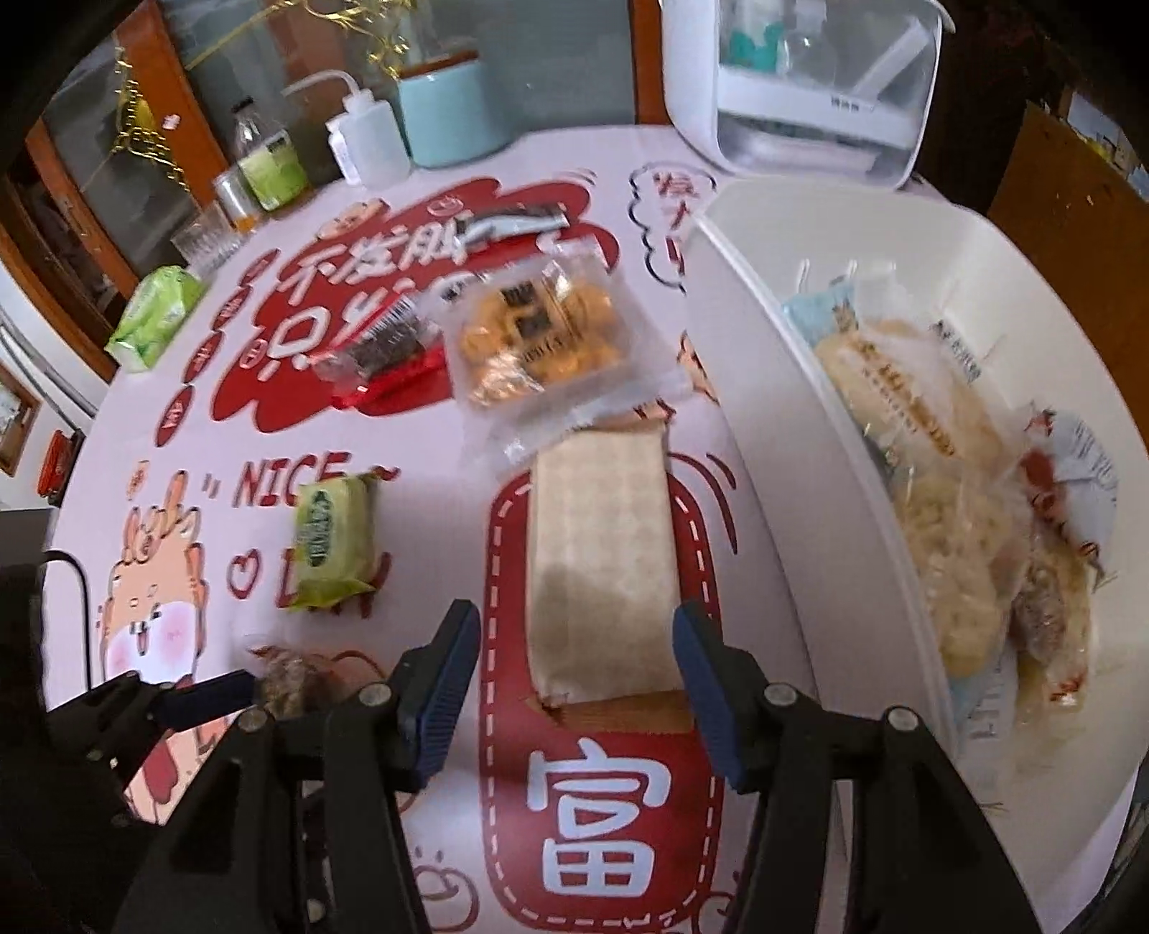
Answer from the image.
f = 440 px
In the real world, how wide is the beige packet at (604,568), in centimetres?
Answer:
Probably around 5.7 cm.
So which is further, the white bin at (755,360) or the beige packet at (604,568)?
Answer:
That's the beige packet.
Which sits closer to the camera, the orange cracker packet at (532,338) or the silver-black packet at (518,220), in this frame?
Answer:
I'd say the orange cracker packet.
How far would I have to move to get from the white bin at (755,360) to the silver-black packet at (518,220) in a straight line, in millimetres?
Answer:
Best guess: 231 mm.
